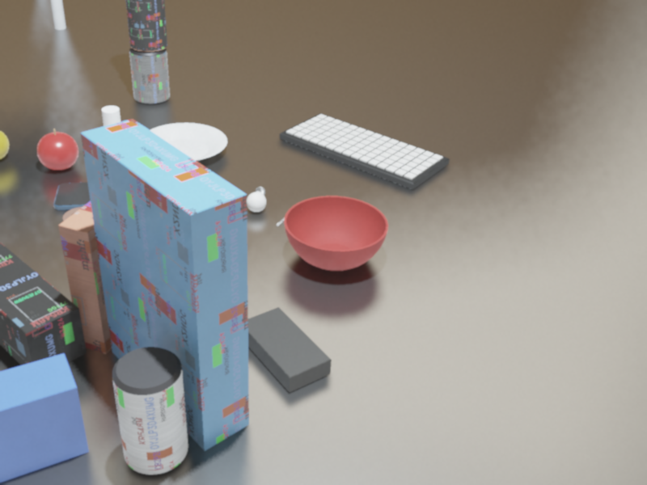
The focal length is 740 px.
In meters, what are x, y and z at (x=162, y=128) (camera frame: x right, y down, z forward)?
(-0.306, -0.216, 1.396)

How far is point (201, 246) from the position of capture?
0.646m

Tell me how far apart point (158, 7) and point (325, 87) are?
1.349ft

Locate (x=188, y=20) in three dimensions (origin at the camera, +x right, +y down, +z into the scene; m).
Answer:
(-0.371, -0.609, 2.018)

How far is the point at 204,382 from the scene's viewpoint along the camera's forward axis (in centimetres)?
73.2

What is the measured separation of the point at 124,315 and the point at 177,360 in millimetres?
137

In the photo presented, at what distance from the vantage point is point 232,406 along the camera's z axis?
781mm

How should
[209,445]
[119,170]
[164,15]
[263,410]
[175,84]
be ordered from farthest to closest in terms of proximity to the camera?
[175,84] > [164,15] > [263,410] > [209,445] > [119,170]

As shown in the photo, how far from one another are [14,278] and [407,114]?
3.000ft

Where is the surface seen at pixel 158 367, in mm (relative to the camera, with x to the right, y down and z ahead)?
(-159, 121, 713)

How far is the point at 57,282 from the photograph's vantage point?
101.5 centimetres

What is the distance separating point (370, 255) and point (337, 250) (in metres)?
0.055

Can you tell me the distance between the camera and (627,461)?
2.627 ft

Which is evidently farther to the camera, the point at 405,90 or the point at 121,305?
the point at 405,90

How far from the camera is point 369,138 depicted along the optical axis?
4.621 ft

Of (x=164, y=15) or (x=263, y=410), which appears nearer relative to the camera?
(x=263, y=410)

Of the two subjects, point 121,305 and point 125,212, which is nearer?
point 125,212

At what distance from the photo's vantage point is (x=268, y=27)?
200.5cm

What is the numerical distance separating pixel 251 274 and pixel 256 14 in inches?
49.32

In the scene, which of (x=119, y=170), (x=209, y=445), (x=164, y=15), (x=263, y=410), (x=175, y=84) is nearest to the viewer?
(x=119, y=170)

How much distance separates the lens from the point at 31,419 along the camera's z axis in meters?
0.716

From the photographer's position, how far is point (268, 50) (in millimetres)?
1848

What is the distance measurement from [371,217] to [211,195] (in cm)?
49.4
